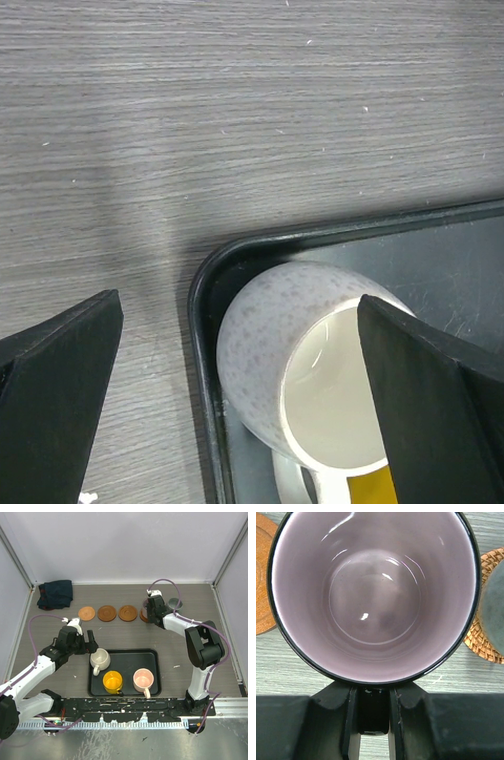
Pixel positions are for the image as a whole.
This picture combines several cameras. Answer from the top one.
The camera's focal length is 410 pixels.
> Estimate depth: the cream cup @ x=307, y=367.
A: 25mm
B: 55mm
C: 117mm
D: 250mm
D
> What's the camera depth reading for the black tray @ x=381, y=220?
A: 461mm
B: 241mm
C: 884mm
B
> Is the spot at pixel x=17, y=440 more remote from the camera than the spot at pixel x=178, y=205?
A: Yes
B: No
B
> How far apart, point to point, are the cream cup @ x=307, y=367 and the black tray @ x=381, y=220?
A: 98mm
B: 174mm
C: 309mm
A
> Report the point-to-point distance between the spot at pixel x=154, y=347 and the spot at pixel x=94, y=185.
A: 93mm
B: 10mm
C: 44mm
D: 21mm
A
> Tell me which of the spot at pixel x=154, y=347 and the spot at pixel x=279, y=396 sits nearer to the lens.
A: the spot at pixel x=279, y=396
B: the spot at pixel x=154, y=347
A
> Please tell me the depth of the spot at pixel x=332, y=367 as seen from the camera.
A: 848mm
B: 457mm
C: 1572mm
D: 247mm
D
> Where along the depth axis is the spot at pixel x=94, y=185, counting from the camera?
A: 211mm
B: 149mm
A
